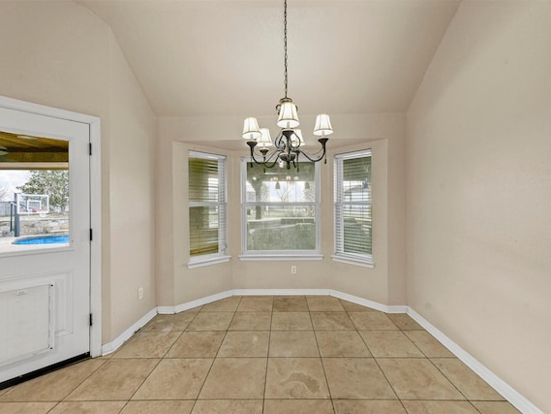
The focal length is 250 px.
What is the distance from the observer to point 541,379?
154cm

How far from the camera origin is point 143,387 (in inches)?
74.7

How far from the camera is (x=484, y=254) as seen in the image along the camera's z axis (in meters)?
1.97

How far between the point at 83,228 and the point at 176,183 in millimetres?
1177

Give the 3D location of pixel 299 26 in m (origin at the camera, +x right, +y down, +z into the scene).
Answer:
(0.23, -1.68, 2.34)

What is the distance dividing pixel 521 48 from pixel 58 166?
3584 millimetres

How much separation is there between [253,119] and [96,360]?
248 centimetres

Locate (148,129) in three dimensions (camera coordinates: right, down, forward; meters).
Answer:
(-1.52, -0.93, 3.04)

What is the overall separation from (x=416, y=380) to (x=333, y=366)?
0.63m

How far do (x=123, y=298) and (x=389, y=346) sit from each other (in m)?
2.66

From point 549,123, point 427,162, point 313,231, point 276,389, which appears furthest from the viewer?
point 313,231

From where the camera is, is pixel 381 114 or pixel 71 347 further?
pixel 381 114

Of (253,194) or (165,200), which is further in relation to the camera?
(253,194)

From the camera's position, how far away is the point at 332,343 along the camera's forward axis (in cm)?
244

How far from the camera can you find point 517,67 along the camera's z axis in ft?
5.49

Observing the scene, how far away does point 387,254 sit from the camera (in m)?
3.12

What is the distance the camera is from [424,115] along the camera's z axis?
2719 millimetres

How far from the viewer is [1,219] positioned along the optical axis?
1.94 meters

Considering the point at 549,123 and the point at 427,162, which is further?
the point at 427,162

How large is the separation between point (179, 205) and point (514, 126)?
10.8 feet

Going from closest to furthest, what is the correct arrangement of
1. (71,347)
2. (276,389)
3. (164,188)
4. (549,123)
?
1. (549,123)
2. (276,389)
3. (71,347)
4. (164,188)

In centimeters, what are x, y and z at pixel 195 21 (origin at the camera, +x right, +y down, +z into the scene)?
(-74, -170, 231)

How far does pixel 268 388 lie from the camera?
1.85 metres
